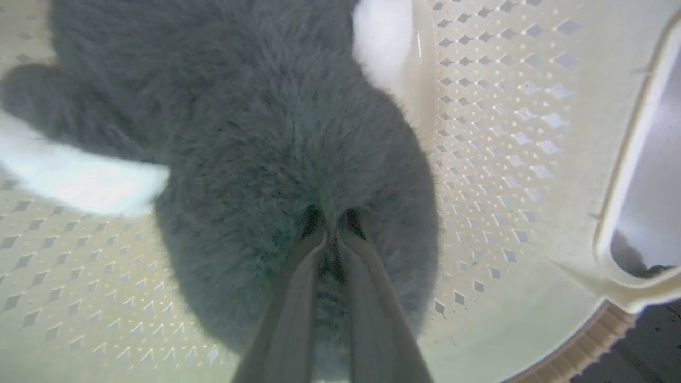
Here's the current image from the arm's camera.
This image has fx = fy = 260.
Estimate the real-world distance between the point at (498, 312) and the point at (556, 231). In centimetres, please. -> Close to 5.3 cm.
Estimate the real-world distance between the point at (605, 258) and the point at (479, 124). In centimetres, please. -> Close to 9.6 cm.
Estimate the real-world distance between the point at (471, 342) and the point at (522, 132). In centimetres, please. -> Close to 11.7 cm.
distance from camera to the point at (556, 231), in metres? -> Depth: 0.126 m.
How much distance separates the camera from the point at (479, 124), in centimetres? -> 16.7 cm or so.
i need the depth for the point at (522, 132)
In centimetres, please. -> Its depth is about 13.9 cm.
